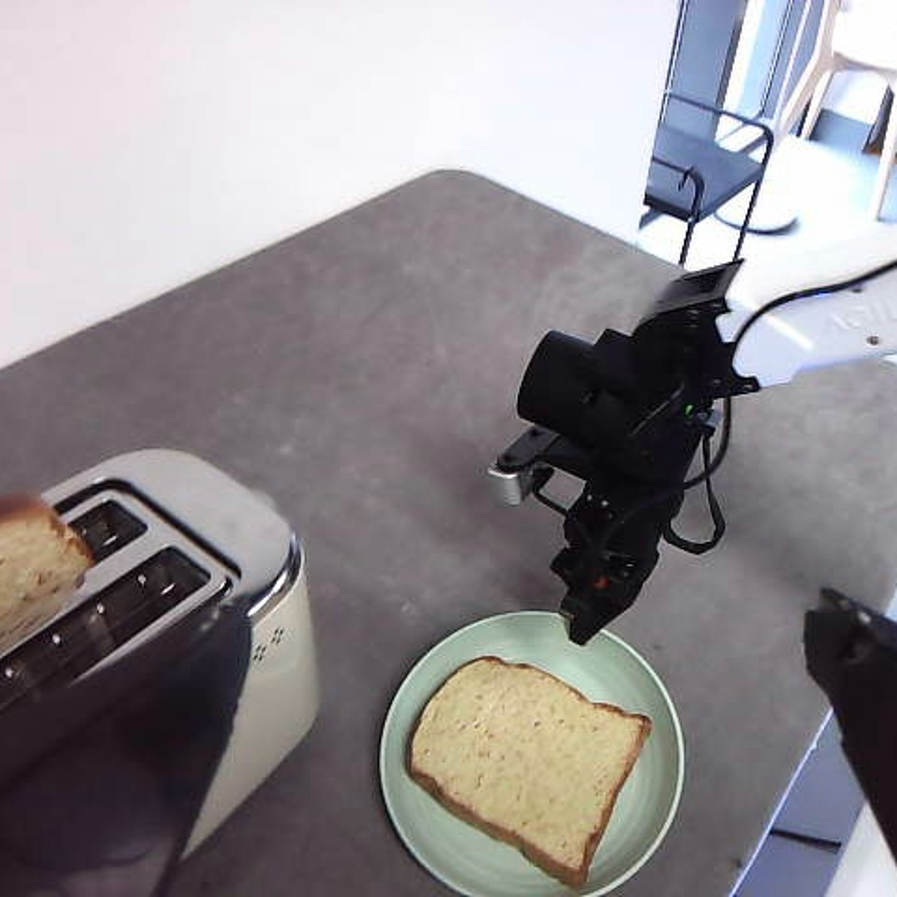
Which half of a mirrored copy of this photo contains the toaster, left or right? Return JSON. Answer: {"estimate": "right"}
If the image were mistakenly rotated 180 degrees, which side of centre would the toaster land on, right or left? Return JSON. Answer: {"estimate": "right"}
